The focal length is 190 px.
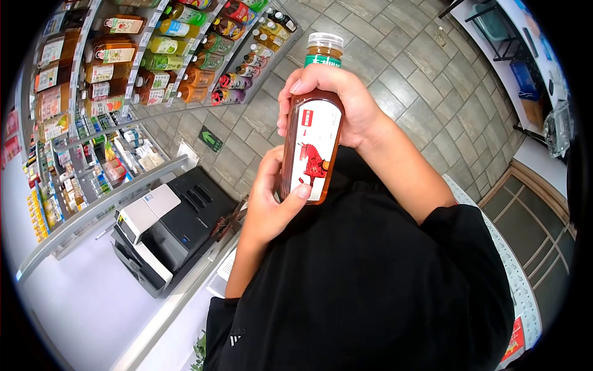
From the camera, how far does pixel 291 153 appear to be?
207mm

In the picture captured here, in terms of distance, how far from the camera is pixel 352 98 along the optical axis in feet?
0.541

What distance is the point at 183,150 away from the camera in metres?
1.719

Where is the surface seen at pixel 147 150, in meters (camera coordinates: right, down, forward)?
(-1.670, -0.349, 1.680)

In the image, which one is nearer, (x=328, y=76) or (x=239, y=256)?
(x=328, y=76)

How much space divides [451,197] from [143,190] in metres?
2.398

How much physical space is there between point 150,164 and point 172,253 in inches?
40.01

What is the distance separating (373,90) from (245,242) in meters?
1.243

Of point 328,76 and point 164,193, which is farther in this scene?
point 164,193

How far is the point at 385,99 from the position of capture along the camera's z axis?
1.089m

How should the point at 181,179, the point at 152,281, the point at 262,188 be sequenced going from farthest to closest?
the point at 181,179 → the point at 152,281 → the point at 262,188

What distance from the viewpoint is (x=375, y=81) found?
1064mm

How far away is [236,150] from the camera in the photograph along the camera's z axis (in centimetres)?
160.1

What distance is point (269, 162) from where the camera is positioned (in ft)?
0.838

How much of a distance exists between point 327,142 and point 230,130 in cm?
150.2

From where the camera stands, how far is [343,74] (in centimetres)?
15.3

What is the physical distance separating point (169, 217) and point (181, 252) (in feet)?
0.927

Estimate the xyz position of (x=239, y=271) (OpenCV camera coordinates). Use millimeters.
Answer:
(-94, 156, 294)

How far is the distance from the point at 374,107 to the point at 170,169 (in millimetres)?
2163

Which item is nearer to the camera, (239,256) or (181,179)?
(239,256)

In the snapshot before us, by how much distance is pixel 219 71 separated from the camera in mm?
839

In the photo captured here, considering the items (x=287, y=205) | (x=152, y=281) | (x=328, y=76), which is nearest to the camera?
(x=328, y=76)

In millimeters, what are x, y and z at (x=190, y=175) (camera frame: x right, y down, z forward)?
(-920, -54, 1505)
